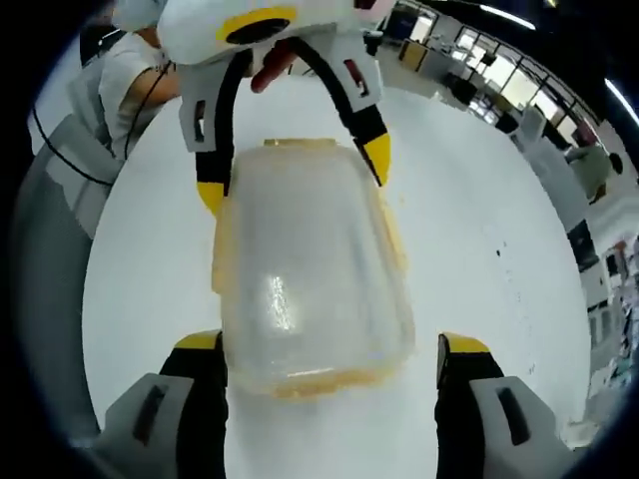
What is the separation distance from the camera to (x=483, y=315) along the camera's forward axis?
0.655 ft

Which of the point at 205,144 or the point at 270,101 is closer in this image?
the point at 205,144

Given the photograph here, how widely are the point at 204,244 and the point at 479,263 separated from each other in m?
0.334

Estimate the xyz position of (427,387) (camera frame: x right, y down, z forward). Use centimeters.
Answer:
(9.9, 14.3, 15.6)

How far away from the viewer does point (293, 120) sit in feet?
0.971

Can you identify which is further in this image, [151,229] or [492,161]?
[492,161]

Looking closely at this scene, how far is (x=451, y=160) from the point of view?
0.331m

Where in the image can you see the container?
(305,279)

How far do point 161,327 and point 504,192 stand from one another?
61.9 centimetres

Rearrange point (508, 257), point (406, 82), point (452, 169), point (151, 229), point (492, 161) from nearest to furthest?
point (151, 229)
point (508, 257)
point (452, 169)
point (492, 161)
point (406, 82)

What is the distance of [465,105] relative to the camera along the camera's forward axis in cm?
294.5

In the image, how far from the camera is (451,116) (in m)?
0.462

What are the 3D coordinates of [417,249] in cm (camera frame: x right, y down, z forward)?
(10.2, 0.8, 22.4)

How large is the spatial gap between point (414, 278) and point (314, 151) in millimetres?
160

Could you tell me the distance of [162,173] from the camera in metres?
0.216

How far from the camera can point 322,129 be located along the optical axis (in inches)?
11.59

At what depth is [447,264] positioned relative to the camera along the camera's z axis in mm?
223

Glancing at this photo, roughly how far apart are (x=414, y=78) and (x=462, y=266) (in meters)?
4.421
